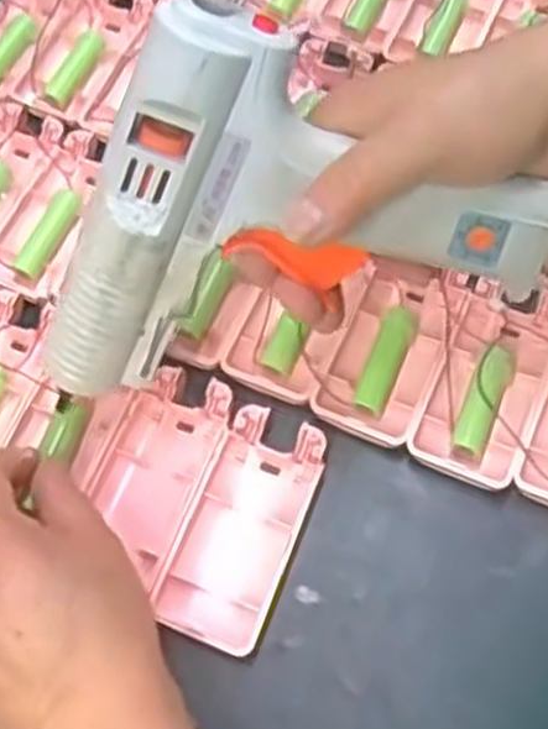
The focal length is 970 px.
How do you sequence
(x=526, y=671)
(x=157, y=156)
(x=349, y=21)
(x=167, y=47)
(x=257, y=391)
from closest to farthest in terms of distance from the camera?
(x=167, y=47)
(x=157, y=156)
(x=526, y=671)
(x=257, y=391)
(x=349, y=21)

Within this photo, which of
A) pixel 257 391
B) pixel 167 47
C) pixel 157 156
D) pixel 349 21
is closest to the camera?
pixel 167 47

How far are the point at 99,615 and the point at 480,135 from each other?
0.699 ft

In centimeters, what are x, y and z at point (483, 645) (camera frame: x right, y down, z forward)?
(8.2, 10.9, 40.2)

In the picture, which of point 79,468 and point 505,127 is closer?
point 505,127

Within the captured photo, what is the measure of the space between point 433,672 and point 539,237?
175 millimetres

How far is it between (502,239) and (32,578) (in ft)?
0.676

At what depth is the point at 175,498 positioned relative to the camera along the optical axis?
426mm

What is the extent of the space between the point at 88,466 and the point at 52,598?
0.087 m

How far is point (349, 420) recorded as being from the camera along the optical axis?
42.9 centimetres

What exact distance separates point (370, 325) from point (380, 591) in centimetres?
11.5

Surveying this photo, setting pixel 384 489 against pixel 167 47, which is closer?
pixel 167 47

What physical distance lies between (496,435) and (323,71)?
0.221 metres

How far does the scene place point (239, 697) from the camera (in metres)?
0.402

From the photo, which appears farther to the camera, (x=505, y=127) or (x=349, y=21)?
(x=349, y=21)

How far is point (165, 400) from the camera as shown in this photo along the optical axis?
0.445m

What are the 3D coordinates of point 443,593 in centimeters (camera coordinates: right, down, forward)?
(6.9, 9.1, 41.1)

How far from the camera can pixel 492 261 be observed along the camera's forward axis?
0.358 meters

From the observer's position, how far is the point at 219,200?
349mm

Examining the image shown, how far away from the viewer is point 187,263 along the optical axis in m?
0.365

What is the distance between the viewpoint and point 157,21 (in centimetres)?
30.6

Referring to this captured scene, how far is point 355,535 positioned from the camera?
42.1 cm

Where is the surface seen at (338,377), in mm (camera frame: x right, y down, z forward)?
(29, 5, 437)
